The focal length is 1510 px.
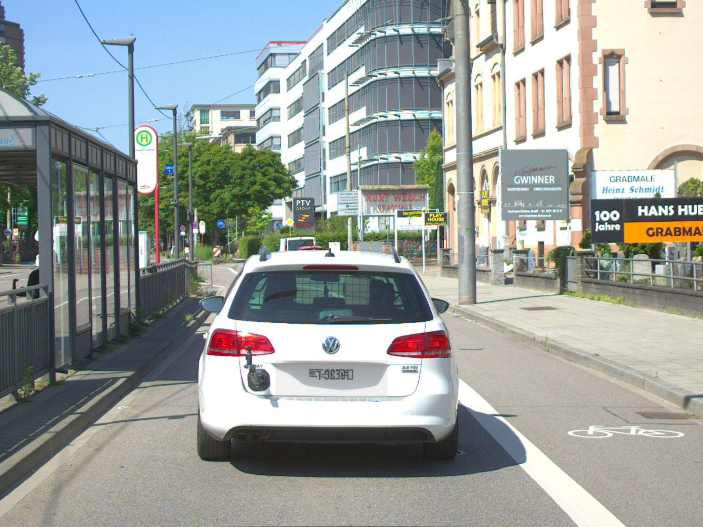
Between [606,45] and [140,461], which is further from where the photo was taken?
[606,45]

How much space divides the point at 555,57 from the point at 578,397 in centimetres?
3893

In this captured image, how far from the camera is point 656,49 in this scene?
47.8m

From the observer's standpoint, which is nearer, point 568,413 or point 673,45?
point 568,413

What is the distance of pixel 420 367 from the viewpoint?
9.03 meters

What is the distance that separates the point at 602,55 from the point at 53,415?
122ft

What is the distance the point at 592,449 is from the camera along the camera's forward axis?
11093 mm

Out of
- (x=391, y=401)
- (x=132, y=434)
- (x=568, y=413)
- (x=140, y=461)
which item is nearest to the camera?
(x=391, y=401)

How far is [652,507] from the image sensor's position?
8.75 m

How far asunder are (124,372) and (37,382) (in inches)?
121

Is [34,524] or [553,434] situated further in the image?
[553,434]

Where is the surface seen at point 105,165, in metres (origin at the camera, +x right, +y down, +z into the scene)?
(-2.93, -1.16, 17.87)

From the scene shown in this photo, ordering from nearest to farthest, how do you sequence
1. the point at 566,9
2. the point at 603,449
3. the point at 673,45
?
the point at 603,449 < the point at 673,45 < the point at 566,9

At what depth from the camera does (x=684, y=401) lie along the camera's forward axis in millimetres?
14049

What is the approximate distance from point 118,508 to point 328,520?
122cm

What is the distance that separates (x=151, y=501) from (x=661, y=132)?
4039 centimetres

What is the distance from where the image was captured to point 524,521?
8312 millimetres

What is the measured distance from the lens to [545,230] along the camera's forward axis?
5495cm

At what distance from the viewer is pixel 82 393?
14020 millimetres

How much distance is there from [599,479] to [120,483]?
3.05m

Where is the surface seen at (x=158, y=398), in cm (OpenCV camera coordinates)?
(-187, 130, 1459)

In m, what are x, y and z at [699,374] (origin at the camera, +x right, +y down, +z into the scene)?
(3.70, 1.17, 16.05)

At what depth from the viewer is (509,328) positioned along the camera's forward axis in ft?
86.0
